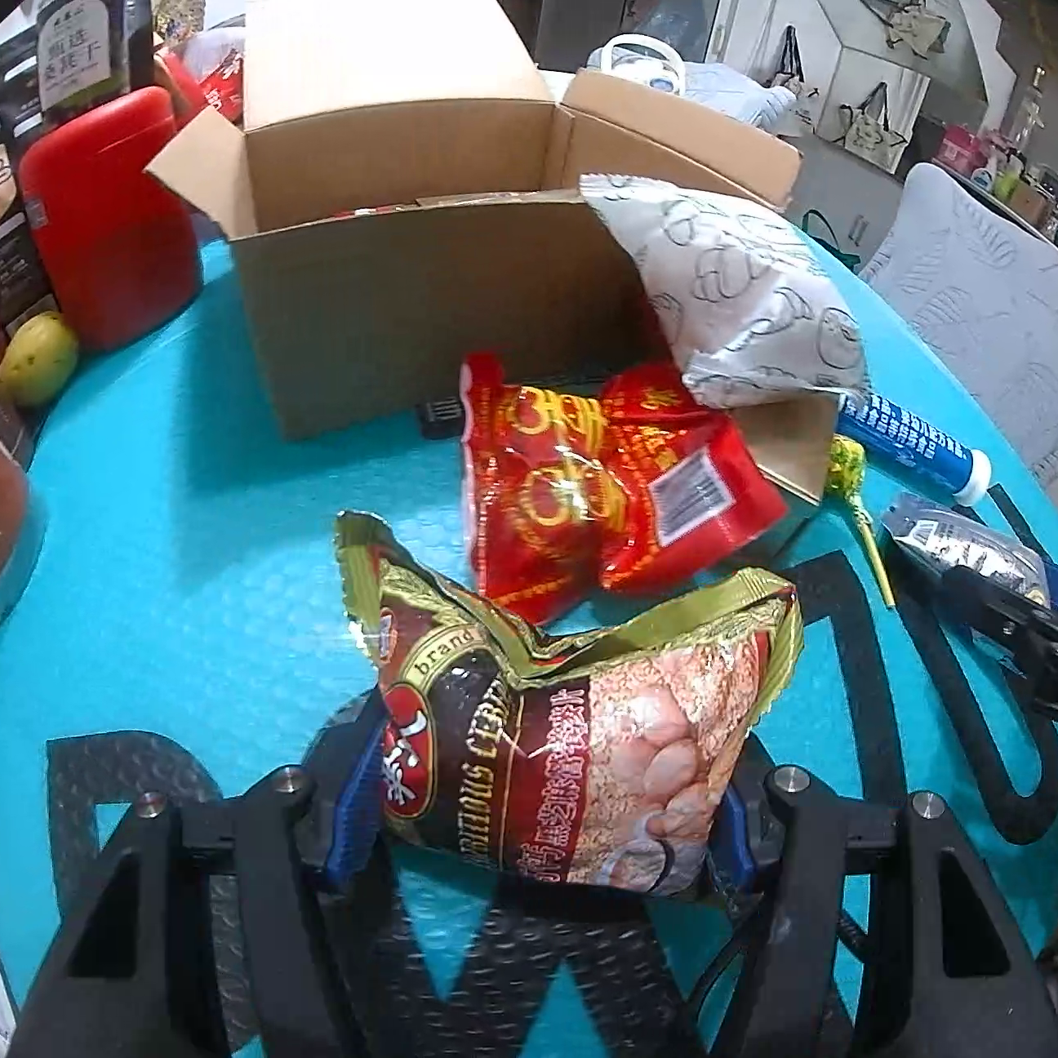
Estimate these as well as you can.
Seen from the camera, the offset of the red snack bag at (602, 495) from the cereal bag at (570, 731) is 0.5 inches to the right, 1.6 inches up and 2.5 inches forward.
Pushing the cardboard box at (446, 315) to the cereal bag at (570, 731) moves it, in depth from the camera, closer
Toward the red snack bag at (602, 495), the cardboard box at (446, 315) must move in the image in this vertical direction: down.
